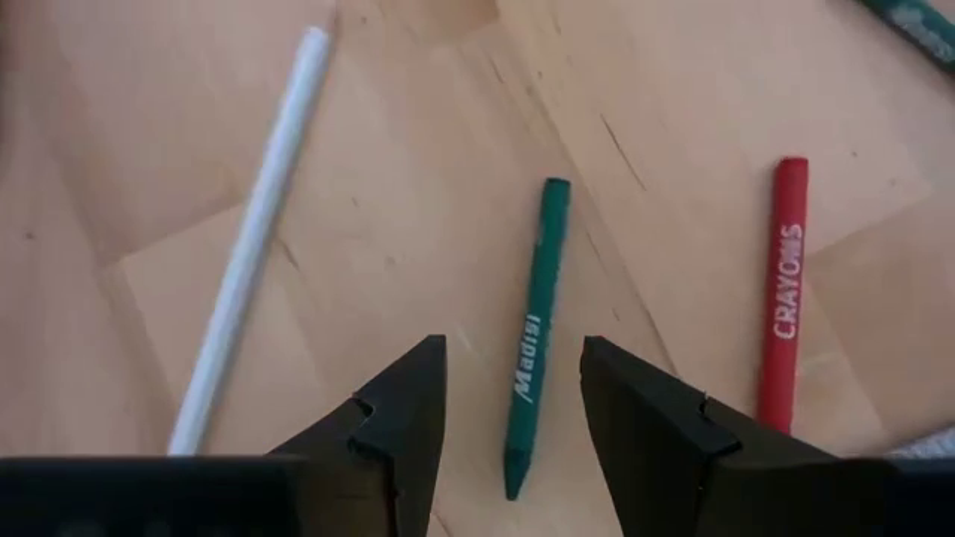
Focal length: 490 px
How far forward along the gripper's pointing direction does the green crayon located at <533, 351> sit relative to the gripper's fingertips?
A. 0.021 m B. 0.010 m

A. 0.021 m

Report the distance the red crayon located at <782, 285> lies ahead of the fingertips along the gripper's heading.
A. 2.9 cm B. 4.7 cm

A. 2.9 cm

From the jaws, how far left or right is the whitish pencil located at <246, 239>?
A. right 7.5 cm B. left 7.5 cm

B. left 7.5 cm

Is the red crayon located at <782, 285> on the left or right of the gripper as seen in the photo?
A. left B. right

B. right

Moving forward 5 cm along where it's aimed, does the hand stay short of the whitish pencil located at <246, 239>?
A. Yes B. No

B. No

